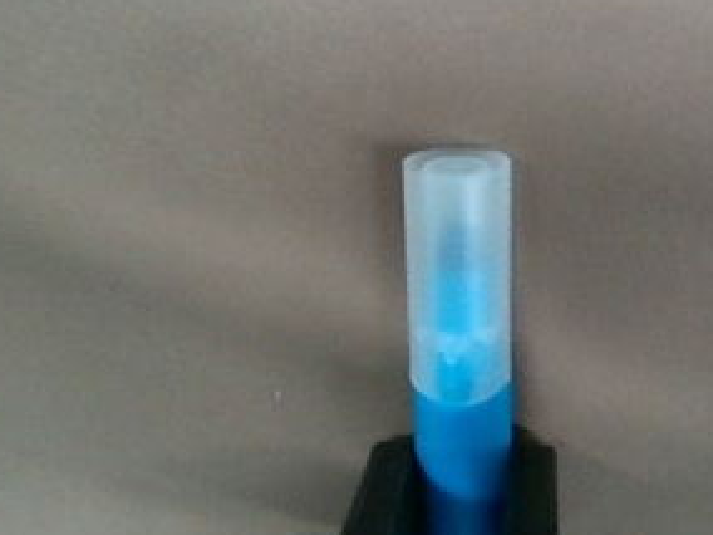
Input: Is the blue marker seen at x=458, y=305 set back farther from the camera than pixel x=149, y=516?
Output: no
